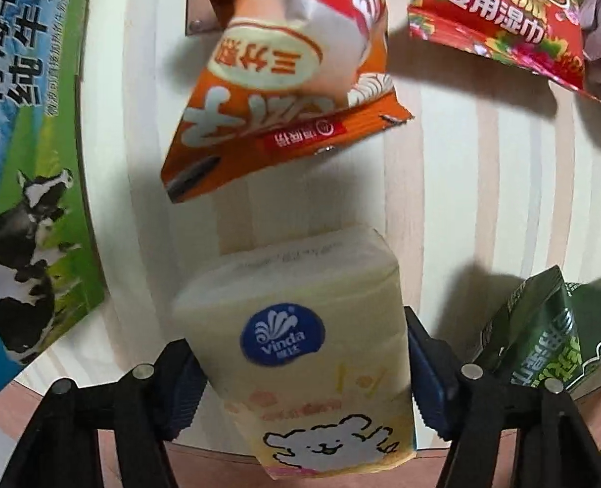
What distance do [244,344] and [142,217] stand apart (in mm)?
60

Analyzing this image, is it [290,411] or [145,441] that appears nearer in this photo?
[145,441]

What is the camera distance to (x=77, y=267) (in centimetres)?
9.8

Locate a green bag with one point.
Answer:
[546, 339]

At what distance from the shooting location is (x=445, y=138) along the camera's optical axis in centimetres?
8.3

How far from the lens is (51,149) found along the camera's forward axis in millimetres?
81

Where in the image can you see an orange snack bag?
(283, 91)

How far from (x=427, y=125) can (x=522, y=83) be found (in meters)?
0.05

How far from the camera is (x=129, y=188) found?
0.09 m

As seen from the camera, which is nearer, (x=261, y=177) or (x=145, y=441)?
(x=145, y=441)

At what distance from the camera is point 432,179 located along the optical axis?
88 mm

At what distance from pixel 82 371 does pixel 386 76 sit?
199mm

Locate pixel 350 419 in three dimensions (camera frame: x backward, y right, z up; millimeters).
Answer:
(-84, 15, -55)

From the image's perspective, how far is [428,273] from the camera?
3.92 inches

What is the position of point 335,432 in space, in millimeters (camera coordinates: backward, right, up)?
(-86, 11, -63)

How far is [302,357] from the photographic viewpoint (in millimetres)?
75

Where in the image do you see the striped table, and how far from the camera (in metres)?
(476, 190), 0.088 metres

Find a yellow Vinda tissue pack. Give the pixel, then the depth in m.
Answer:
[303, 339], 0.074 m

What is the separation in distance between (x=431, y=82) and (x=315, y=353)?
8.6 centimetres

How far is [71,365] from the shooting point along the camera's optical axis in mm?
127

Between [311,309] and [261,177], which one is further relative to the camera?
[261,177]
